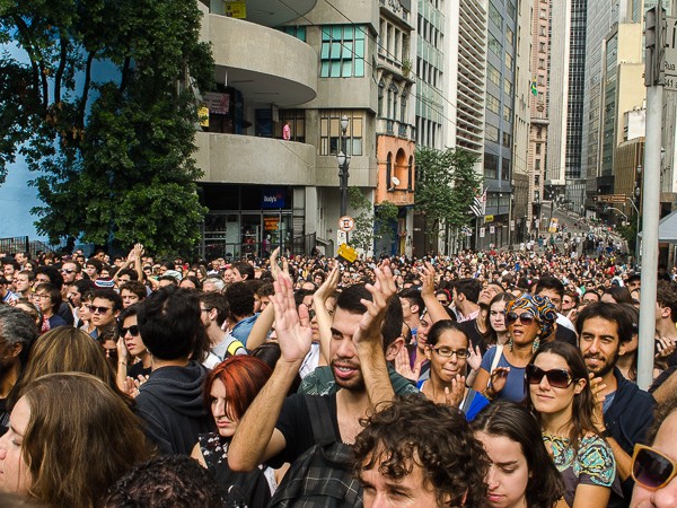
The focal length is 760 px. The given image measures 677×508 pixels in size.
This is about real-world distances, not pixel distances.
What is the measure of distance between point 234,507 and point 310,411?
619 millimetres

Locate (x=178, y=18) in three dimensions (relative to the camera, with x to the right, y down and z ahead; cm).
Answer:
(-475, -701, 2259)

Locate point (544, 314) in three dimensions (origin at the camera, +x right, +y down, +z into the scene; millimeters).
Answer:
(1474, 432, 5421)

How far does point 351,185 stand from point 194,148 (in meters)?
17.6

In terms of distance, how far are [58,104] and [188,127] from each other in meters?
3.91

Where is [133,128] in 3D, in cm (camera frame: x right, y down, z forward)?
(-602, -370, 2230)

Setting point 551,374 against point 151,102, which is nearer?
point 551,374

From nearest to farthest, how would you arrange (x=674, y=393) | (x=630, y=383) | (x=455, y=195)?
(x=674, y=393), (x=630, y=383), (x=455, y=195)

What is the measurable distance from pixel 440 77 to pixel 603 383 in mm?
56632

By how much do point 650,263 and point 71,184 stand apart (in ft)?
66.1

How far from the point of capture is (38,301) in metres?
7.99

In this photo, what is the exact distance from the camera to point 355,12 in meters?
40.0

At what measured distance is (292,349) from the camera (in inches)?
134

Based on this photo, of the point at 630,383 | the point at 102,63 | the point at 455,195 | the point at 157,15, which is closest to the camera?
the point at 630,383

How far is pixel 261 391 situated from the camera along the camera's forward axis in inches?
129

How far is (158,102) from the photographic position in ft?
75.3

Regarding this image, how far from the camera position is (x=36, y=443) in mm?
2818

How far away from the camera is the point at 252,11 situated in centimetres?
3733

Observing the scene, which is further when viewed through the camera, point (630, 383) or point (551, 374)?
point (630, 383)

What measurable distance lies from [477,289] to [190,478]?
743cm

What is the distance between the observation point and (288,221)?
125ft

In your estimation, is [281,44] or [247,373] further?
[281,44]

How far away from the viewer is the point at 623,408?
4.19 metres
